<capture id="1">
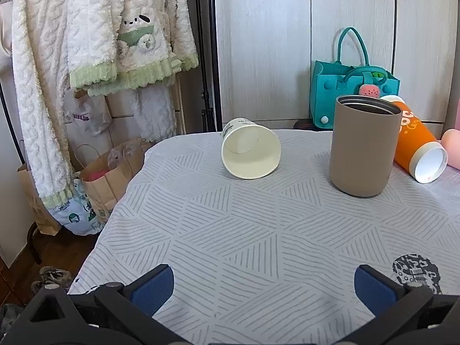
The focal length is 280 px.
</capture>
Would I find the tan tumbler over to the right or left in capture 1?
right

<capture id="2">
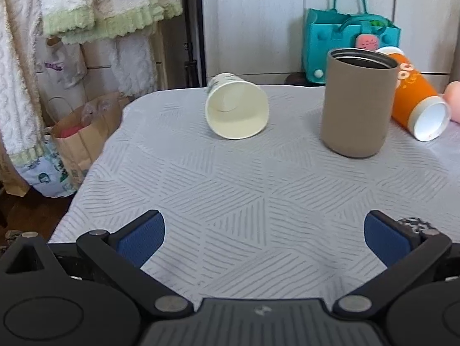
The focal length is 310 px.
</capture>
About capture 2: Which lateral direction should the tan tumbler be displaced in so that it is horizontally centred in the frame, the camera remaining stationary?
left

